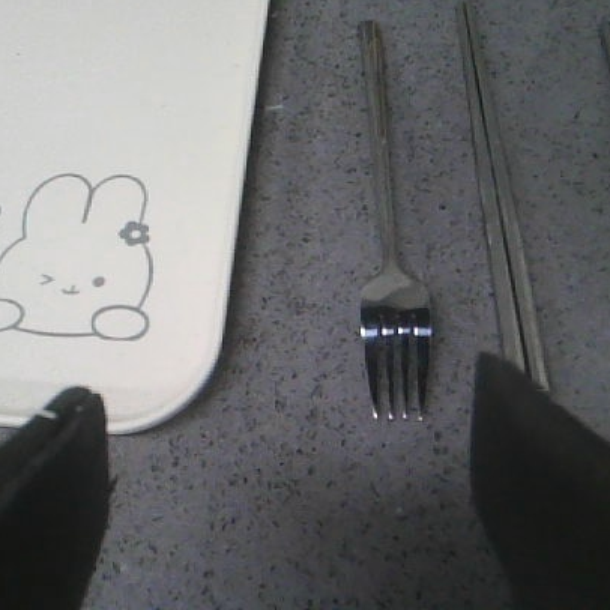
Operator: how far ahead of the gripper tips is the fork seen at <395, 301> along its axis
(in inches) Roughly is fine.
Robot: The fork seen at <395, 301> is 6 inches ahead.
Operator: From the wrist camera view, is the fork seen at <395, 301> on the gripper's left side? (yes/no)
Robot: No.
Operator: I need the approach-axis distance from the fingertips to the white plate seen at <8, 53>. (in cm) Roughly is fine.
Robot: Roughly 25 centimetres ahead of the tips.
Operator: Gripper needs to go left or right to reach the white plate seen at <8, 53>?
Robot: Left, that's it.
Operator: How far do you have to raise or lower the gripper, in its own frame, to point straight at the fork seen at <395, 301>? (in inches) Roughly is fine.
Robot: The up/down move of the end effector in its own frame that lines it up with the fork seen at <395, 301> is 2 inches down.
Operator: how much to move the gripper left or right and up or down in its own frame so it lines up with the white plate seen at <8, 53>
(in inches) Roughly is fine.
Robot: It's 5 inches to the left and 1 inch up in the gripper's frame.
